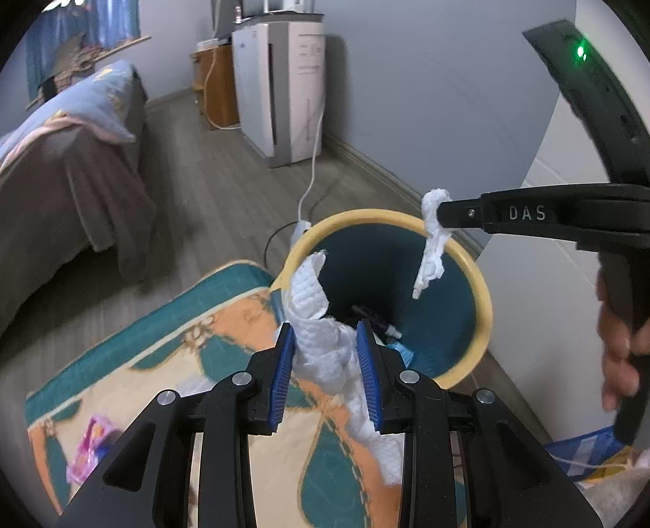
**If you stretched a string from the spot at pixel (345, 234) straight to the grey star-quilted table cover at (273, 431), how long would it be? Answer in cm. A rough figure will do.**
I can't tell, because I don't see any grey star-quilted table cover.

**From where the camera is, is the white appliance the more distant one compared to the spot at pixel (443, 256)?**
Yes

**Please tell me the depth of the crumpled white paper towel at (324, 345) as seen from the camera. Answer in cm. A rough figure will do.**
Around 11cm.

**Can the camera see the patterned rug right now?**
Yes

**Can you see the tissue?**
Yes

